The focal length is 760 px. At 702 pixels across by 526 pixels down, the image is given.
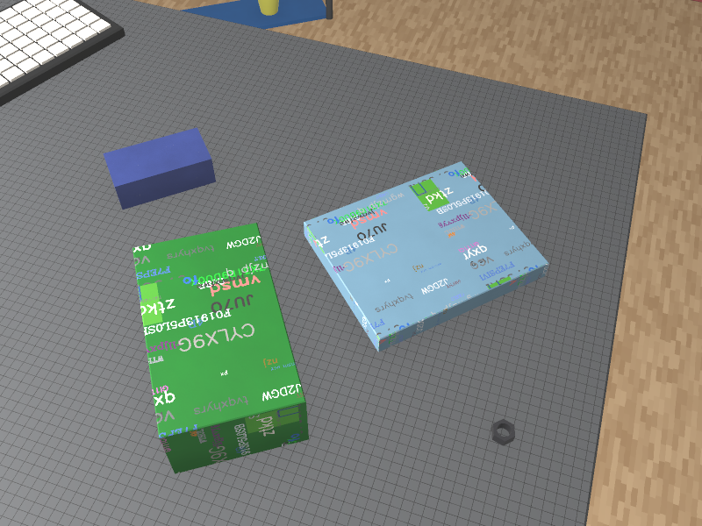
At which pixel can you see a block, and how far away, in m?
(160, 167), 0.702 m

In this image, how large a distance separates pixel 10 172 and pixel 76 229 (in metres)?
0.108

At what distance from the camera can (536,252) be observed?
26.03 inches

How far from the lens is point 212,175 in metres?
0.727

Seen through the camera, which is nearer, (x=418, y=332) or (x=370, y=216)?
(x=418, y=332)

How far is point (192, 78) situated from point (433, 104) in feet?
0.863

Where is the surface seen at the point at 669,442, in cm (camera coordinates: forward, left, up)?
(155.7, -65.4, -36.8)

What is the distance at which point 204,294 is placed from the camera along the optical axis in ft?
1.893

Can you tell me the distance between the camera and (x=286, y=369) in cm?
53.9

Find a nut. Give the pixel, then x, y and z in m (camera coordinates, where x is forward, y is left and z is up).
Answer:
(505, 426), at (0.578, -0.118, -0.125)

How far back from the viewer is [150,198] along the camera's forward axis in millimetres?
715

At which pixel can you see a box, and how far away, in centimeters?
(423,253), 65.8 centimeters

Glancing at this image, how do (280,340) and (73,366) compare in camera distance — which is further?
(73,366)

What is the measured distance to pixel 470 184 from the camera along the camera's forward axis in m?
0.709

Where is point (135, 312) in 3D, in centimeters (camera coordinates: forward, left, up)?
(64.2, 18.2, -4.2)

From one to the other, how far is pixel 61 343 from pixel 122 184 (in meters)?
0.155

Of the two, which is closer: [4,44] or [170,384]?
[170,384]

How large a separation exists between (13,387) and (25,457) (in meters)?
0.063

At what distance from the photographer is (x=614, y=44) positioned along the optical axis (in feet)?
7.750

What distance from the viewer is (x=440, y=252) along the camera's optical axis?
0.660m
